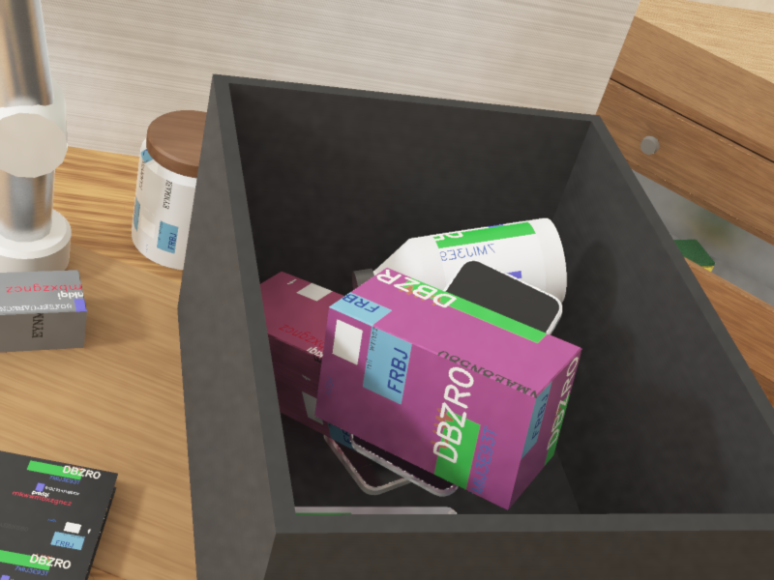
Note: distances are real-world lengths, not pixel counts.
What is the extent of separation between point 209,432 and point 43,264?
26.8cm

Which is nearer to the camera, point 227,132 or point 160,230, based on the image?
point 227,132

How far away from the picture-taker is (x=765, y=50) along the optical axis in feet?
11.522

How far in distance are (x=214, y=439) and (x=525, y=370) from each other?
20.5 centimetres

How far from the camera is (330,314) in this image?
2.137 feet

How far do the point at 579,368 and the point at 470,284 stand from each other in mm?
158

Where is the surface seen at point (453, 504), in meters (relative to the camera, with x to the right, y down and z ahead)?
(0.049, 0.157, 0.840)

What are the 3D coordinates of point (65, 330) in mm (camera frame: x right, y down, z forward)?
(-242, 30, 862)

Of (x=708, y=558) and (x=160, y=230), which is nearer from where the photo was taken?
(x=708, y=558)

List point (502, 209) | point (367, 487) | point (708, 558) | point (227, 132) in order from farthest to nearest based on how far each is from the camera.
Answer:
point (502, 209) > point (367, 487) > point (227, 132) > point (708, 558)

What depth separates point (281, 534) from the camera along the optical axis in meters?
0.511

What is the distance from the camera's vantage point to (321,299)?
2.732ft

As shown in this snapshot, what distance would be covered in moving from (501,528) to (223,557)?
0.181 meters

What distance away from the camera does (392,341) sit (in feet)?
2.085

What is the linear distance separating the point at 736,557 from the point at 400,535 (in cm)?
18.8

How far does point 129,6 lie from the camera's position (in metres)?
1.140

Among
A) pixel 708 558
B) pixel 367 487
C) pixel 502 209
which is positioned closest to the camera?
pixel 708 558

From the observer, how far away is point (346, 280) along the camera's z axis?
94.0 centimetres

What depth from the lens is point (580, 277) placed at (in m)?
0.882

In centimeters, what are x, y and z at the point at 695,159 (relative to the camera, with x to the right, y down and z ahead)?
(45.4, -19.3, 169.1)

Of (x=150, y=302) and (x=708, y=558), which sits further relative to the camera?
(x=150, y=302)

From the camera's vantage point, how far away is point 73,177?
1046 mm
